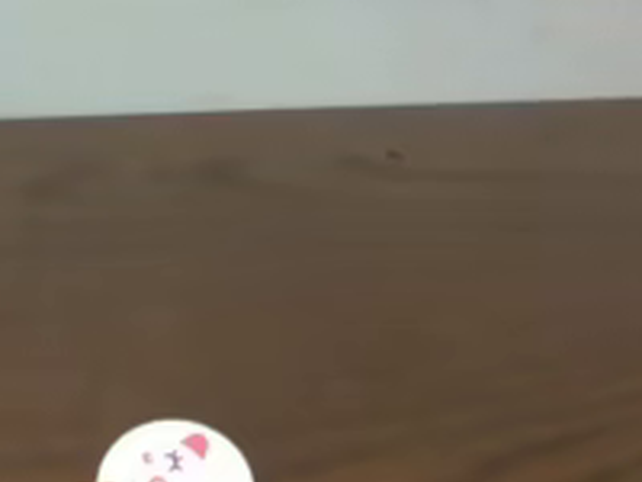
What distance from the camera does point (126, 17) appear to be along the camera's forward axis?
1.918 feet

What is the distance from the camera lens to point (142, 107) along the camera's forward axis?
61.4cm

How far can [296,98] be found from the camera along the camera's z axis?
63.4 cm

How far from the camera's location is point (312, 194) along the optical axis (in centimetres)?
54.3

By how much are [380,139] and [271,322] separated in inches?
7.84

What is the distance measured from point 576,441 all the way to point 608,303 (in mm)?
100

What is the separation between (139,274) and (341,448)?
137 millimetres

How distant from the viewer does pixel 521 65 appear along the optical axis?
0.657m

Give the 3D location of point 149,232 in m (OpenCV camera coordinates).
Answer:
(-0.083, -0.004, 0.496)

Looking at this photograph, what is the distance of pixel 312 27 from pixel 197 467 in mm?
346

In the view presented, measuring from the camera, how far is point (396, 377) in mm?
414

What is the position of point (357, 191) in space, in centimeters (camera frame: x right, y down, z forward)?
(1.6, -2.5, 55.0)

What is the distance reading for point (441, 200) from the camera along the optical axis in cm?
54.6

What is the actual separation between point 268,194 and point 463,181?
103 mm

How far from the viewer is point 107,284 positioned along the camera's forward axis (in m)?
0.453

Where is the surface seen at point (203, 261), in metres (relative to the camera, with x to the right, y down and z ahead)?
(-0.055, 0.010, 0.476)

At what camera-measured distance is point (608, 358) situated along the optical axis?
1.439ft
